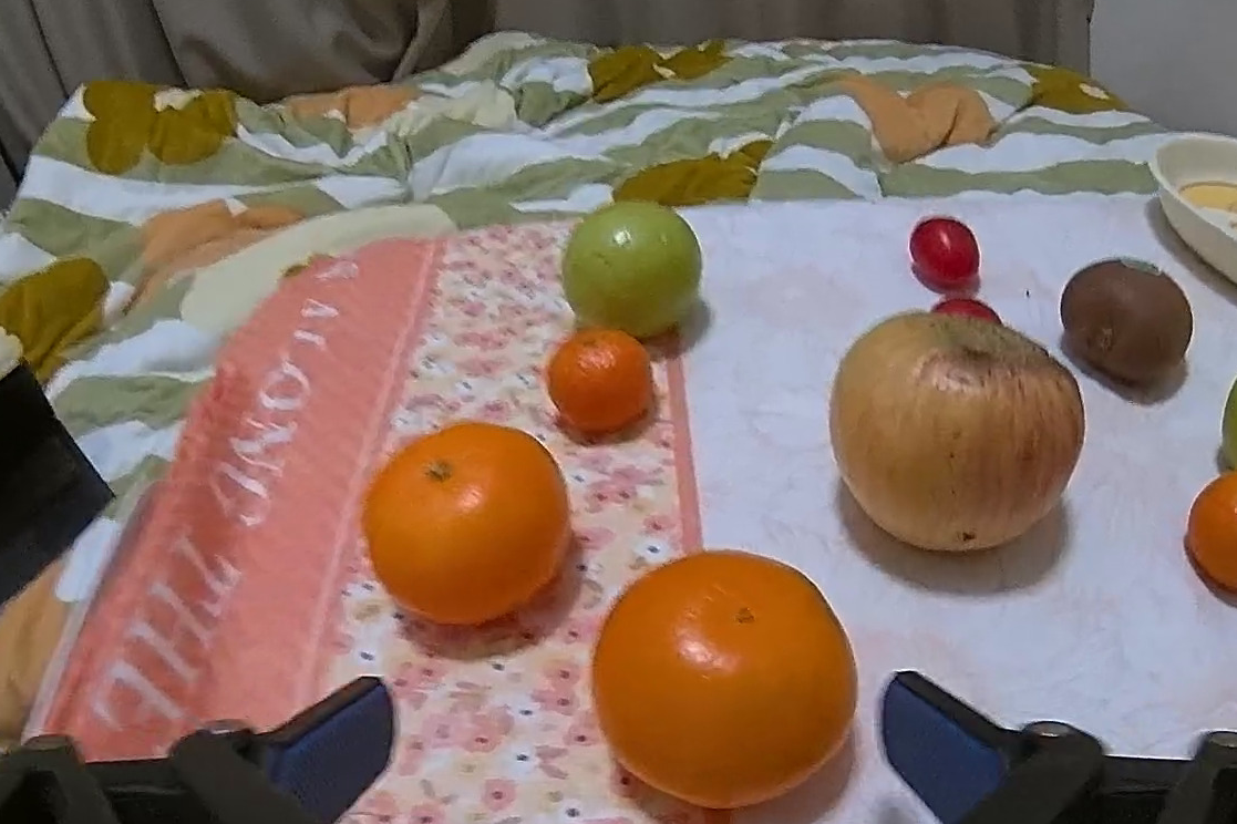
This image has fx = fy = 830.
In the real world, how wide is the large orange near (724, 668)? approximately 5.5 cm
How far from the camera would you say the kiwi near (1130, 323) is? approximately 26.0 cm
